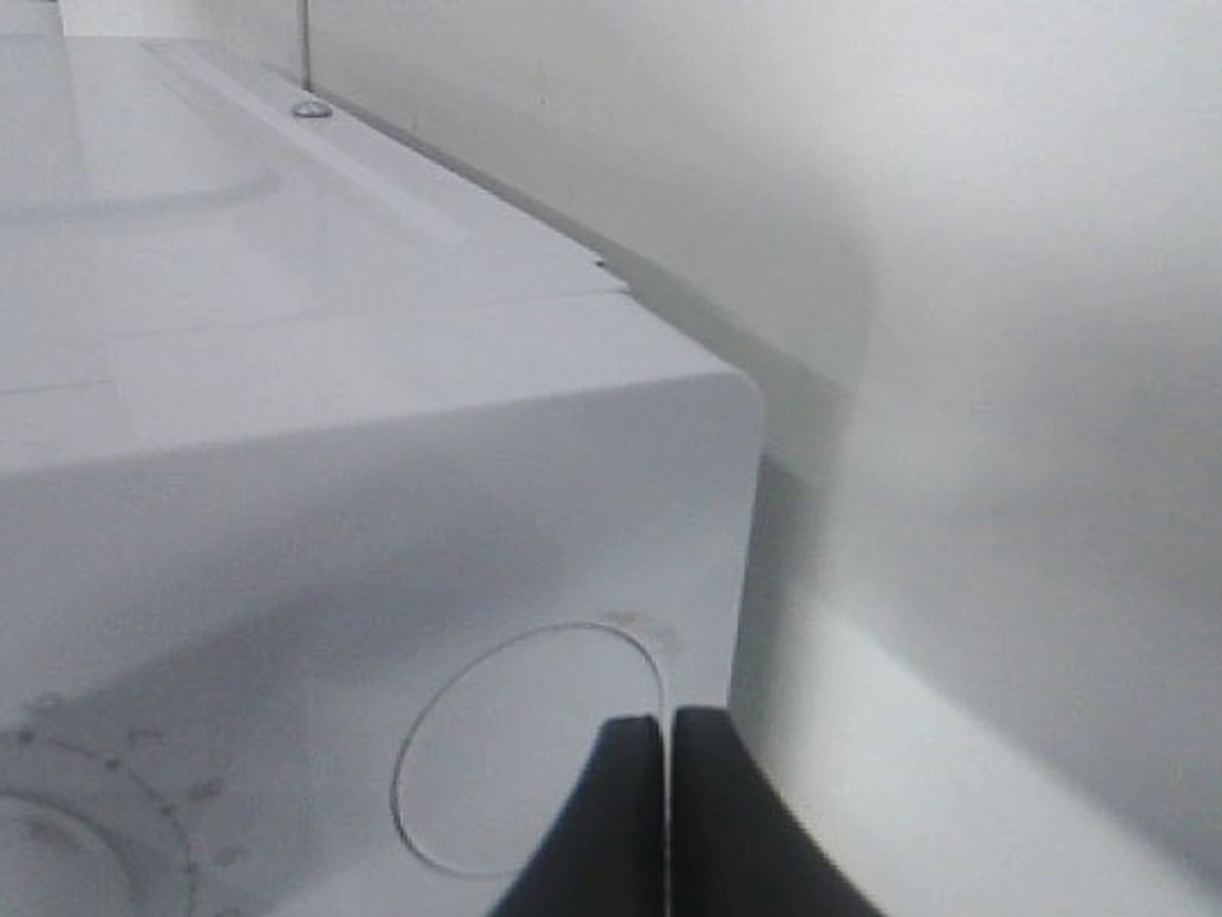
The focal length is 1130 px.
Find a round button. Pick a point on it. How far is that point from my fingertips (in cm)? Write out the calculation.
Where the fingertips would meet: at (641, 796), depth ≈ 12.0 cm
Round button: at (510, 759), depth ≈ 13.2 cm
Ahead = object depth - fingertip depth = 13.2 - 12.0 = 1.2 cm
Right of the fingertips ≈ -1.5 cm
Down from the fingertips ≈ -0.1 cm
Straight-line distance = sqrt(ahead^2 + right^2 + down^2) = sqrt(1.2^2 + (-1.5)^2 + (-0.1)^2) = 1.9 cm
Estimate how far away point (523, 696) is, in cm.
12.9
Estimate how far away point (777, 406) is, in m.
0.16
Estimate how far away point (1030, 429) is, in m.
0.12
